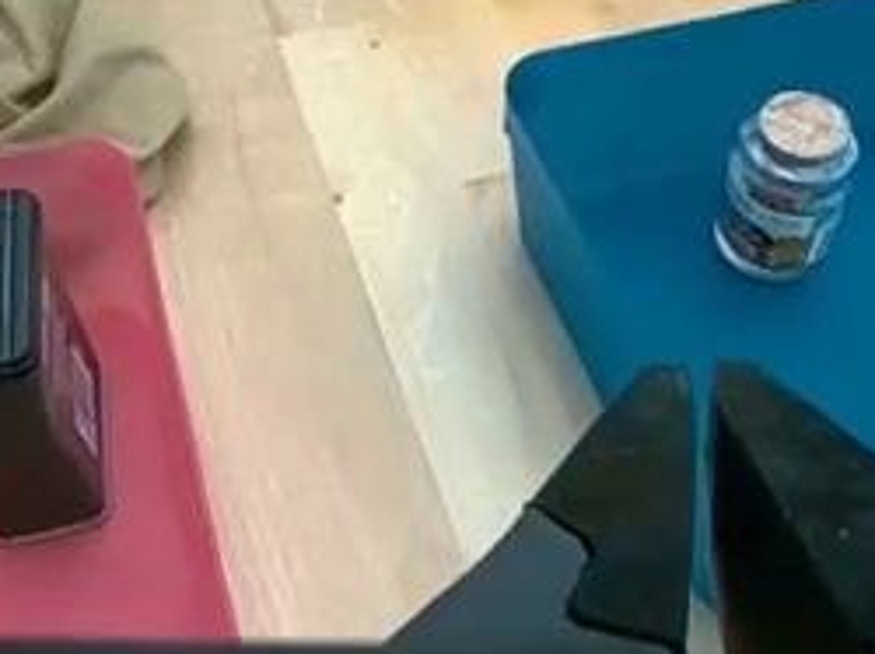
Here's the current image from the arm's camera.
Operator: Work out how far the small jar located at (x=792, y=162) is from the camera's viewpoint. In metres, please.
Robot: 0.36 metres
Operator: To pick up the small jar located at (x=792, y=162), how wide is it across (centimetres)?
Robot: 4 centimetres
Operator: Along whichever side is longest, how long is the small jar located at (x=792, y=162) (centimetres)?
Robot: 7 centimetres
